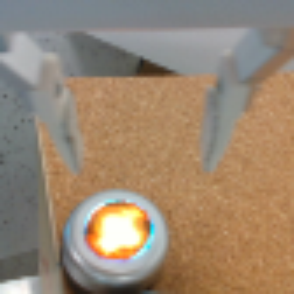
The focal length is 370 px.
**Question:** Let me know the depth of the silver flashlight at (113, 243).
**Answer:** About 223 mm

